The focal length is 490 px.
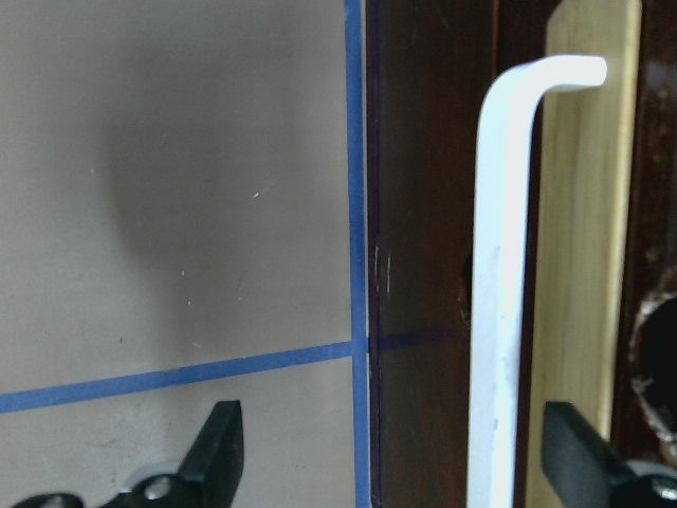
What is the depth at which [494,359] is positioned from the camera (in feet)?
0.45

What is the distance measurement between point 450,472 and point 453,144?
0.15 m

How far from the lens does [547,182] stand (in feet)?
0.49

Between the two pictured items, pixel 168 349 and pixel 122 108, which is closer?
pixel 122 108

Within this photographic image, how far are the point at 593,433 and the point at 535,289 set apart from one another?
4.7 centimetres

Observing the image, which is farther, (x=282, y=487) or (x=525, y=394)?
(x=282, y=487)

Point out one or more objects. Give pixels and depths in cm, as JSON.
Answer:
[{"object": "drawer", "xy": [423, 159], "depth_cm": 22.4}]

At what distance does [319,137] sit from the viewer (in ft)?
0.90

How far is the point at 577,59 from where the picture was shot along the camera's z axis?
0.13 meters

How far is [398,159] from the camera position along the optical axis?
0.25 meters

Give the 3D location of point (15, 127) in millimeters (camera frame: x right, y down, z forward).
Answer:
(-150, -59, 225)

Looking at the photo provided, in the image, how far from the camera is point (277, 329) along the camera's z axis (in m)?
0.28

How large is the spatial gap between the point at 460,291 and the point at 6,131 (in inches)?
8.51

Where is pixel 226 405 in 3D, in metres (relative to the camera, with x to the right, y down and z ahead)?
(-0.033, 0.044, 0.143)

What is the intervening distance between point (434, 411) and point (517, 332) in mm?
109

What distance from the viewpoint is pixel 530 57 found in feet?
0.51

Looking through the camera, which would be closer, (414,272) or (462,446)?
(462,446)

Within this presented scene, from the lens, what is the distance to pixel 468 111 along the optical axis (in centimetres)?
19.1
